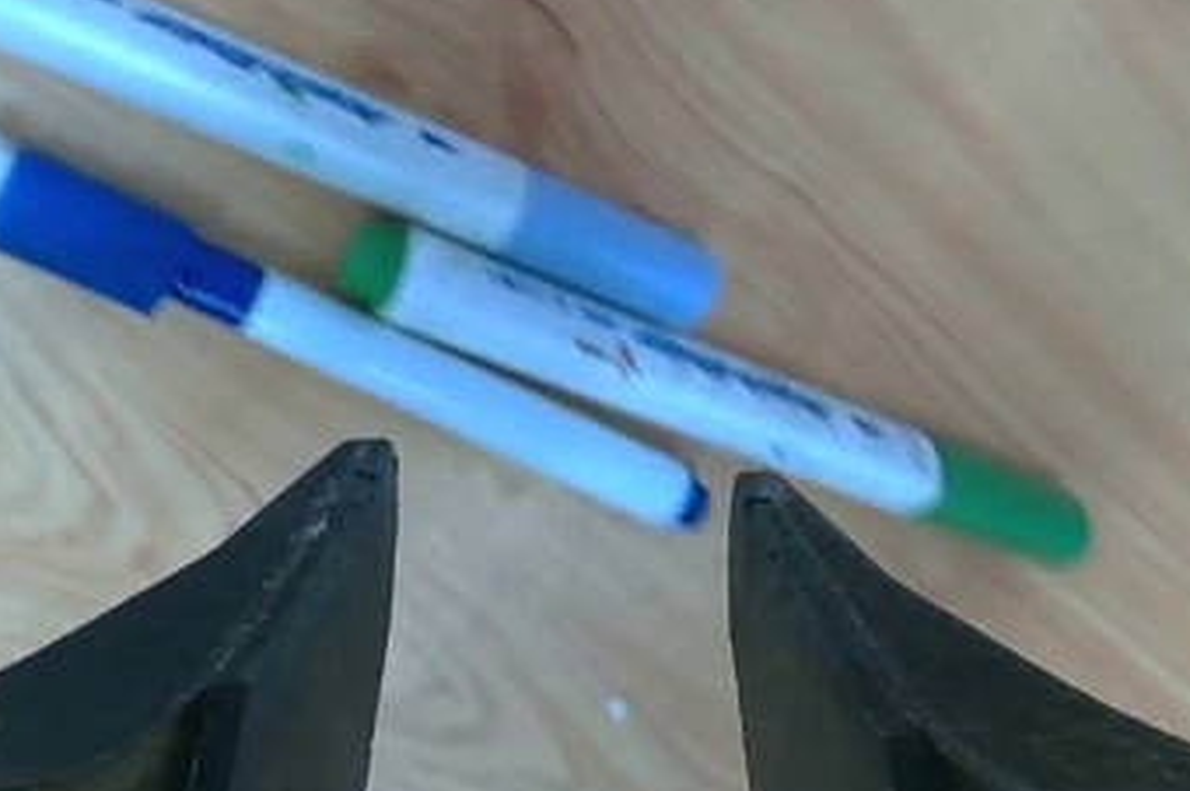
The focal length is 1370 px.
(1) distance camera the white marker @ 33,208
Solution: 16.2cm
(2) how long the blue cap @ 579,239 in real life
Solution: 3.0cm
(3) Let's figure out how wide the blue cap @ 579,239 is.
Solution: 1.2cm
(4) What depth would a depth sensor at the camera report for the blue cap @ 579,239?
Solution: 18.3cm
